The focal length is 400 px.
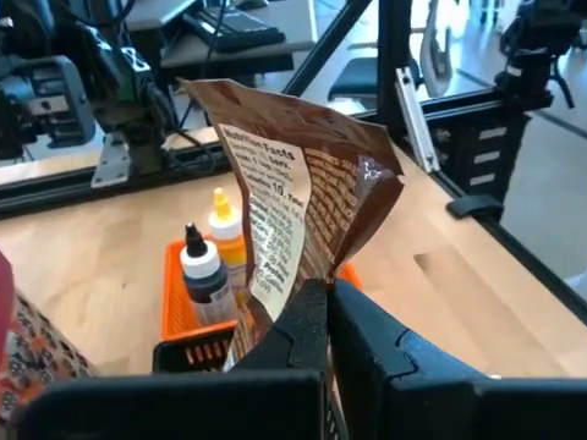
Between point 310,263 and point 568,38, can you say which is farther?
point 568,38

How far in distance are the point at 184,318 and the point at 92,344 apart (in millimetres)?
108

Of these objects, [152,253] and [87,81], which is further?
[152,253]

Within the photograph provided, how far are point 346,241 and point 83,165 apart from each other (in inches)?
24.38

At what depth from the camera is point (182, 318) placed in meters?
0.311

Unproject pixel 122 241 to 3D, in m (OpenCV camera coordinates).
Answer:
(-0.205, 0.026, 0.471)

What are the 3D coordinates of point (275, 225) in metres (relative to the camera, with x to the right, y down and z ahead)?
(-0.006, 0.002, 0.126)

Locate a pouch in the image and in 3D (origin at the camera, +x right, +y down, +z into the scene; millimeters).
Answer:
(317, 218), at (7, -1, 114)

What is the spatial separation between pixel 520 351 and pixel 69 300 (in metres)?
0.417

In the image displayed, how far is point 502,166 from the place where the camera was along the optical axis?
685 mm

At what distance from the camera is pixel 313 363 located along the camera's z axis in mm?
62

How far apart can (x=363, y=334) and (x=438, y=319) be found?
29.5 cm

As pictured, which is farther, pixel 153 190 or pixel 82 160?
pixel 82 160

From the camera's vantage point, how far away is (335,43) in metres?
0.539

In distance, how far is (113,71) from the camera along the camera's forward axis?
0.409 meters

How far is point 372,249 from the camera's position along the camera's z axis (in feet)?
1.378

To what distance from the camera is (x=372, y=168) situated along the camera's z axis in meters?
0.101

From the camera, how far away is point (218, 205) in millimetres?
311
